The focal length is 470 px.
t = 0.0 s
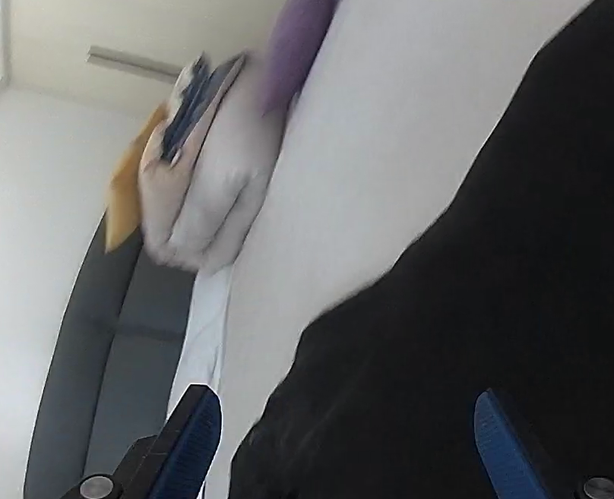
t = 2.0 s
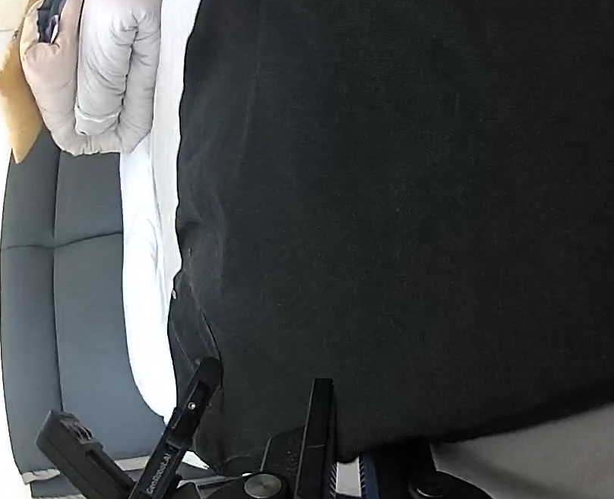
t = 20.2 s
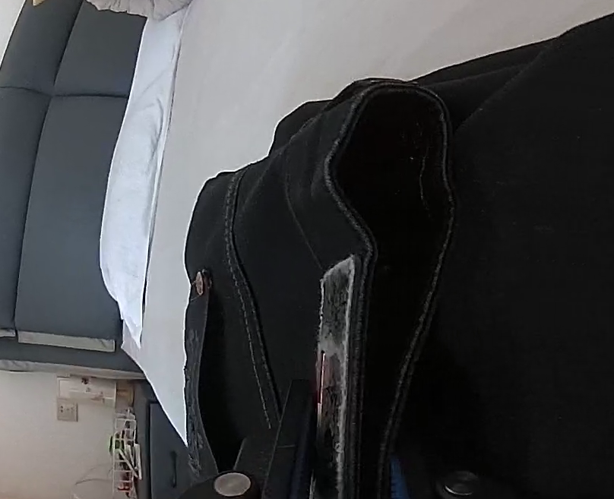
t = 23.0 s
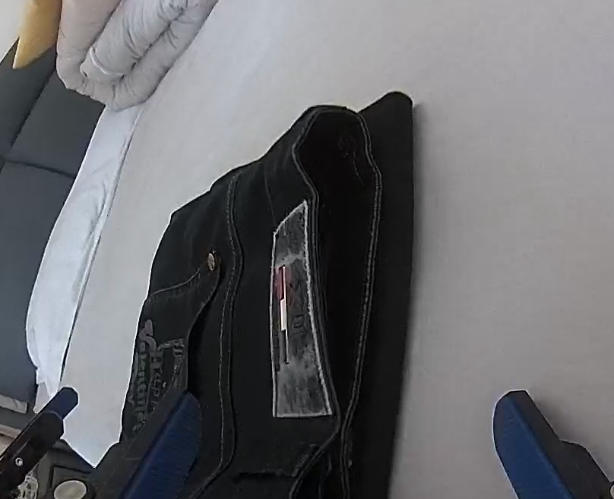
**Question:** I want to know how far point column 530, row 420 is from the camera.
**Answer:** Around 9.4 cm

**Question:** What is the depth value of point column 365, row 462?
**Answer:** Around 15.0 cm

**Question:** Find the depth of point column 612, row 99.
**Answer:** Around 12.2 cm

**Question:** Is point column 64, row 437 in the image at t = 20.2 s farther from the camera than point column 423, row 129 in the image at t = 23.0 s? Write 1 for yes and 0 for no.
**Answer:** 1

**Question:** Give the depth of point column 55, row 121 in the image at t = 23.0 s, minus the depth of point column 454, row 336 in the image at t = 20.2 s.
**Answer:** 132.6 cm

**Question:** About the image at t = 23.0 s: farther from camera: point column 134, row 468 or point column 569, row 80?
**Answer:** Point column 569, row 80

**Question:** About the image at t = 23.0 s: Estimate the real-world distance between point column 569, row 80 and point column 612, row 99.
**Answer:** Around 2.0 cm

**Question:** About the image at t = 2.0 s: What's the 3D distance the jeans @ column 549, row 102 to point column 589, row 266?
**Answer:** Around 3.1 cm

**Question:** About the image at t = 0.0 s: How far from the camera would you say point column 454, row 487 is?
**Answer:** Around 22.5 cm

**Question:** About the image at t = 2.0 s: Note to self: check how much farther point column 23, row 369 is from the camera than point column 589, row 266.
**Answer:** Around 132.5 cm

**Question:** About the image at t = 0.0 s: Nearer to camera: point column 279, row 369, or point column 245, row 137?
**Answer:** Point column 279, row 369

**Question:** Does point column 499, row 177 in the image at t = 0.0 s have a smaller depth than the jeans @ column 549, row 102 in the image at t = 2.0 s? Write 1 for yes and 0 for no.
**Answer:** 0

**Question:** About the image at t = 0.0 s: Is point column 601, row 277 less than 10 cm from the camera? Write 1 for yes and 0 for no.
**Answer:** 0

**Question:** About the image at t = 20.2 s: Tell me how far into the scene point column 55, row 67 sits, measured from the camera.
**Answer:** Around 131.5 cm

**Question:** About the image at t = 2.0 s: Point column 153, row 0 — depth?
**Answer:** Around 98.2 cm

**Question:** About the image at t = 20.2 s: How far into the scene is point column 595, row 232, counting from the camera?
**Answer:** Around 8.1 cm

